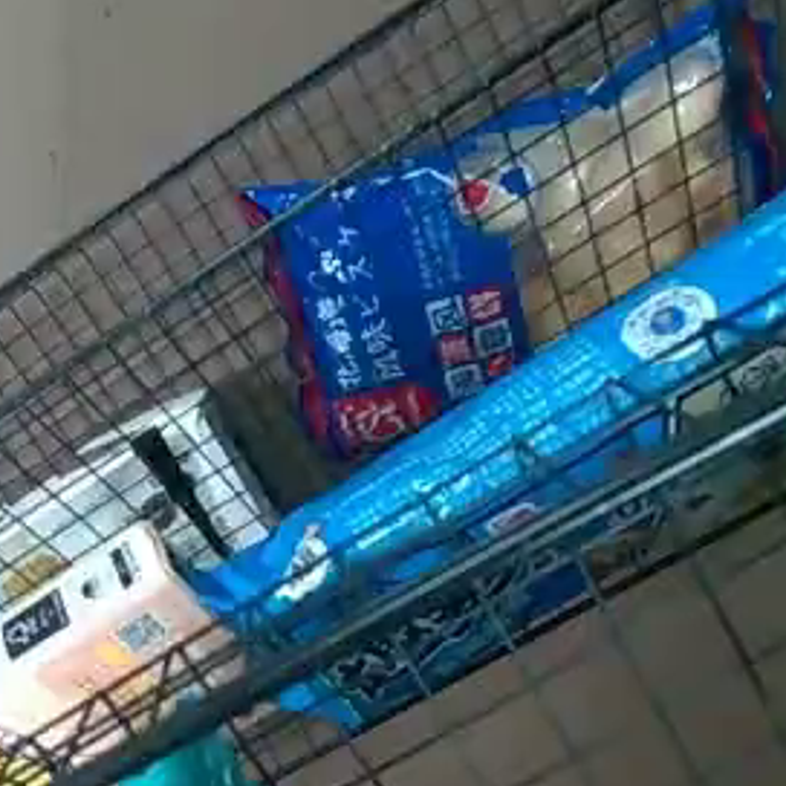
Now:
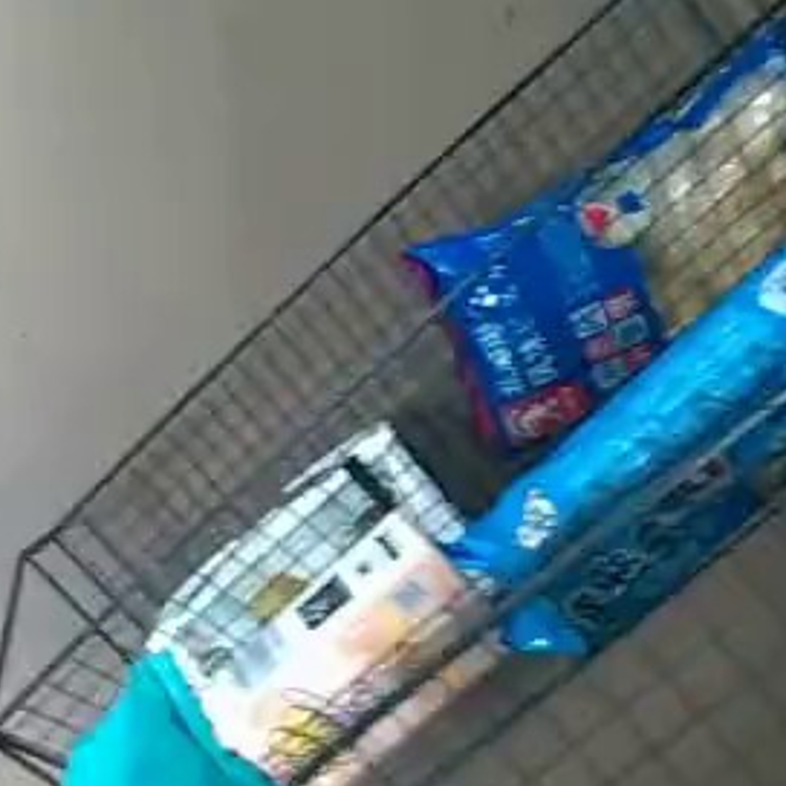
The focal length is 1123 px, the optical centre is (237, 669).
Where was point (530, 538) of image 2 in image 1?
[293, 587]
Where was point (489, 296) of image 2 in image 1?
[335, 265]
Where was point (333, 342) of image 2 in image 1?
[151, 285]
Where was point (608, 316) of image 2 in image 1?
[469, 314]
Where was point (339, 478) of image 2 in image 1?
[126, 454]
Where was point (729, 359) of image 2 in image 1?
[570, 405]
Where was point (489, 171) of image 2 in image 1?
[363, 108]
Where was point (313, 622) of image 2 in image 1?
[16, 647]
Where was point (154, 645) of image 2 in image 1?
out of view
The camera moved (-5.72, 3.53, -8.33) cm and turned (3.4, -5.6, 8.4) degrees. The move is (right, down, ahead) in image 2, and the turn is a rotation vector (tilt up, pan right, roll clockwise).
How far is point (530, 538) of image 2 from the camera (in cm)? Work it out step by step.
In image 1: (293, 587)
Lens distortion: small
Corrected for the turn = (293, 587) rotated by (-3.4, 5.6, -8.4) degrees = (395, 638)
Shift in x = 395 - 530 = -135 px
Pixels from centre = 395 - 237 = 158 px
Depth = (focal length * move right - pixels from centre * move ahead) / shift = (1123 * (-5.72) - 158 * (-8.33)) / (-135) = (-6423.56 - (-1316.14)) / (-135) = -5107.42 / (-135) = 37.8 cm
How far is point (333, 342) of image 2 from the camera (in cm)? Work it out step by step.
In image 1: (151, 285)
Lens distortion: small
Corrected for the turn = (151, 285) rotated by (-3.4, 5.6, -8.4) degrees = (212, 368)
Shift in x = 212 - 333 = -121 px
Pixels from centre = 212 - 237 = -25 px
Depth = (focal length * move right - pixels from centre * move ahead) / shift = (1123 * (-5.72) - (-25) * (-8.33)) / (-121) = (-6423.56 - 208.25) / (-121) = -6631.81 / (-121) = 54.8 cm
